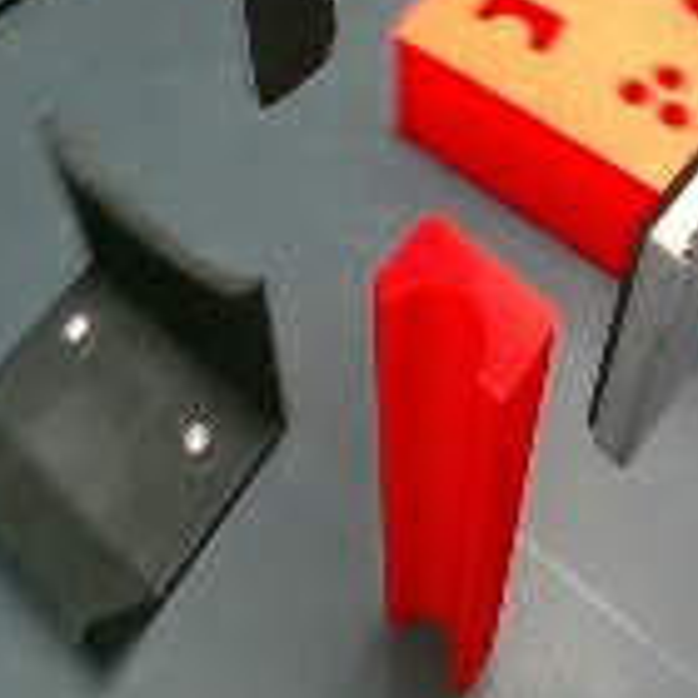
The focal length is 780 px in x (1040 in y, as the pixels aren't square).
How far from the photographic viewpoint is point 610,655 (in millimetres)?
287

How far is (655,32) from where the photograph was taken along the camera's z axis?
37.3cm

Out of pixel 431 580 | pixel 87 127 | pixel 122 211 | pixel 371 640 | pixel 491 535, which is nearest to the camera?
pixel 491 535

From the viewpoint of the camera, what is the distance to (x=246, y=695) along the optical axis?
29.1cm

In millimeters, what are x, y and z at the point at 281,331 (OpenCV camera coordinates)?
(-31, -6, 367)

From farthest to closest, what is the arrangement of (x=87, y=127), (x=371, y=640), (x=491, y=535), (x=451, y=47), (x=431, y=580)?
1. (x=87, y=127)
2. (x=451, y=47)
3. (x=371, y=640)
4. (x=431, y=580)
5. (x=491, y=535)

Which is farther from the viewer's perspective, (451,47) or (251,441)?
(451,47)

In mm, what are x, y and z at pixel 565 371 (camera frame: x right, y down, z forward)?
(98, 8, 347)

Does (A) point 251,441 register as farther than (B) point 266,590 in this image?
Yes

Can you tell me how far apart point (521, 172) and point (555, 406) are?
0.091 m

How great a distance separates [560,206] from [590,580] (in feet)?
0.453

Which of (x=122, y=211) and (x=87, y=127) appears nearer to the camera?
(x=122, y=211)

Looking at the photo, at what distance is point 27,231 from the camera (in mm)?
405

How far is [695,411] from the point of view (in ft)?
1.092

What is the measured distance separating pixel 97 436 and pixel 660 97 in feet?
0.906

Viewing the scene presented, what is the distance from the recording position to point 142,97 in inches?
17.59

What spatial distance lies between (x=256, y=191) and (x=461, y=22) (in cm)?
12.2

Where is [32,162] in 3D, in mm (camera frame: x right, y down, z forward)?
(-168, -75, 428)

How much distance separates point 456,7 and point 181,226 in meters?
0.161

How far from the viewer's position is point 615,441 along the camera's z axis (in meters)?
0.131

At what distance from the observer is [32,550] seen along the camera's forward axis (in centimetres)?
28.6

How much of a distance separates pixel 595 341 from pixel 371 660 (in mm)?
152

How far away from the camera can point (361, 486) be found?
327 mm
